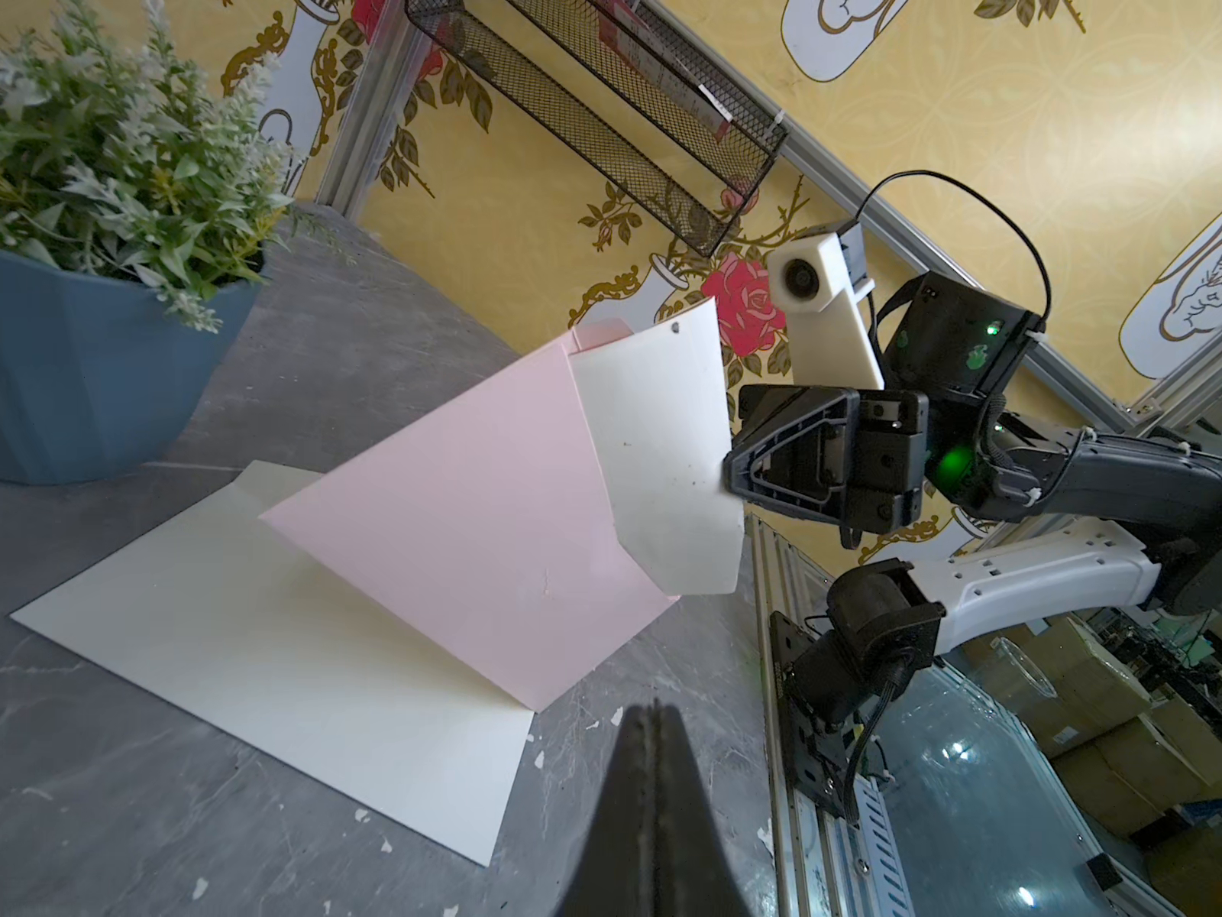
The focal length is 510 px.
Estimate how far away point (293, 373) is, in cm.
40.5
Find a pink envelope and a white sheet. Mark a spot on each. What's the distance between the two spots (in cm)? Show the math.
Pink envelope: at (463, 520), depth ≈ 22.4 cm
White sheet: at (208, 613), depth ≈ 24.6 cm
Difference in the image plane ≈ 13.9 cm
Depth difference = 24.6 − 22.4 = 2.2 cm
Distance = √(difference in the image plane² + depth difference²) = √(13.9² + 2.2²) = 14.1 cm
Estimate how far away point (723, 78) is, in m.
0.588
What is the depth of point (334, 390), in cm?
41.8
